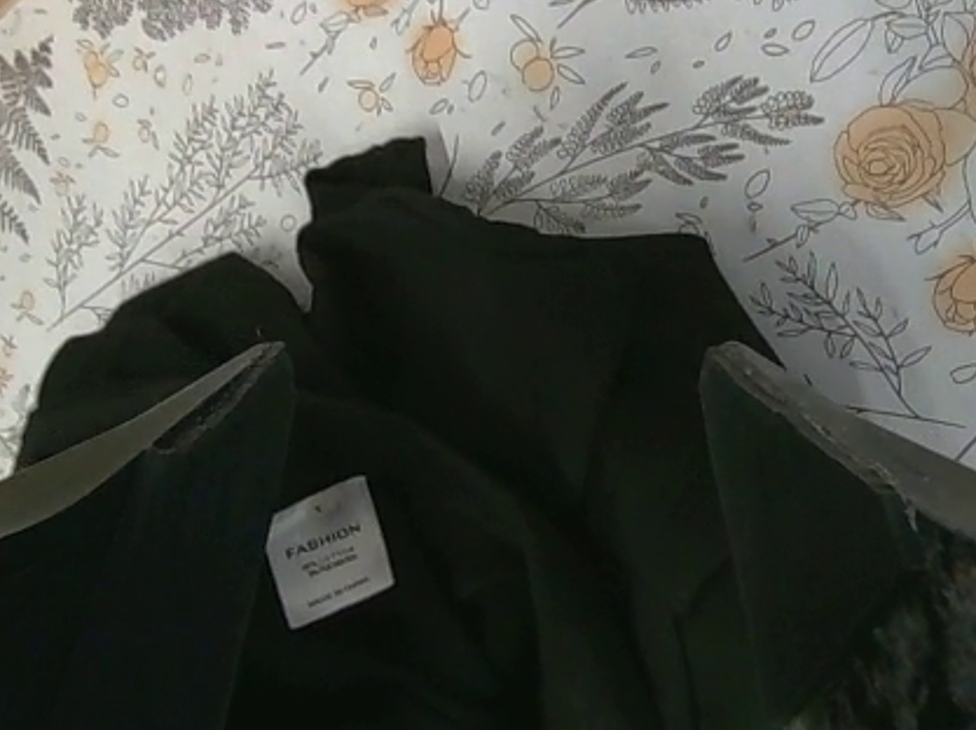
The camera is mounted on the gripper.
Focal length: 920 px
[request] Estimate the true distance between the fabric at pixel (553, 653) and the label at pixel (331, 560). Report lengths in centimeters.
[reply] ~6.8 centimeters
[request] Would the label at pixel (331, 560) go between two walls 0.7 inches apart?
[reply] No.
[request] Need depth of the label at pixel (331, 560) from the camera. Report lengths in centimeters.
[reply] Its depth is about 25.4 centimeters.
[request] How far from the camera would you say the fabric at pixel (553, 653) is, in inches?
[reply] The fabric at pixel (553, 653) sits about 9.0 inches away.
